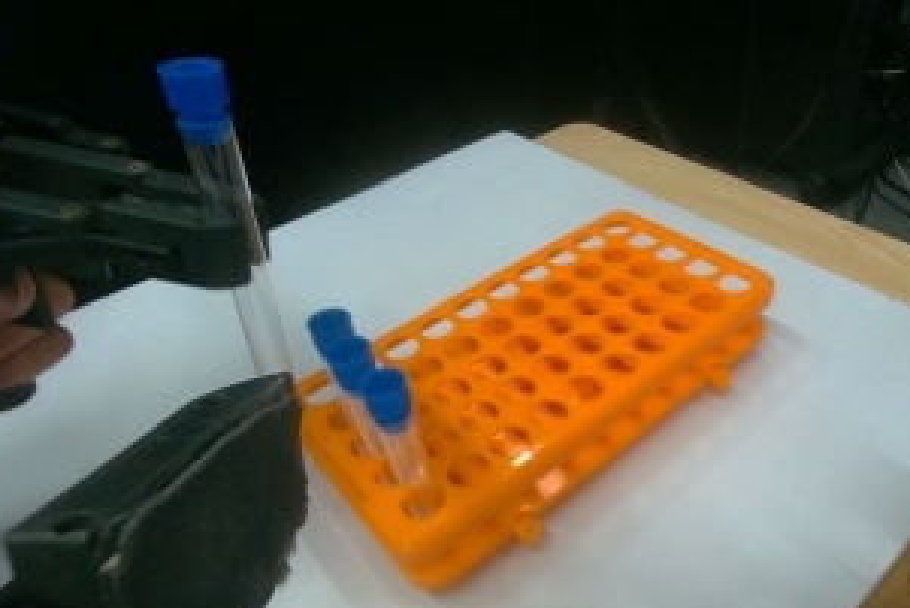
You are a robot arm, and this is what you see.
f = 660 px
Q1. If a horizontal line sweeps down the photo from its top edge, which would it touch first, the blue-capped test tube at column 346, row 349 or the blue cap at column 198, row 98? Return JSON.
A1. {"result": "the blue cap"}

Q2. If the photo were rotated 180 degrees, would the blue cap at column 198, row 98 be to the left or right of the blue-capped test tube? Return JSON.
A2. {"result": "right"}

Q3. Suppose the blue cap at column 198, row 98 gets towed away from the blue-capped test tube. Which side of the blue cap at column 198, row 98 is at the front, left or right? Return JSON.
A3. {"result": "left"}

